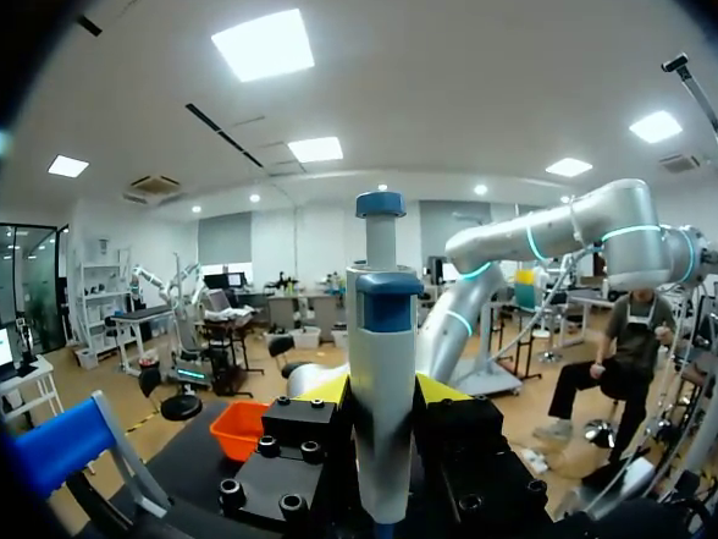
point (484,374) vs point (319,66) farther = point (484,374)
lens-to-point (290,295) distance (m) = 4.01
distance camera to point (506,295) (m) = 4.27
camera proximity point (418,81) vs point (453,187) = point (418,81)
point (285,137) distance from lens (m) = 2.57
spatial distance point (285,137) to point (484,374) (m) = 3.24
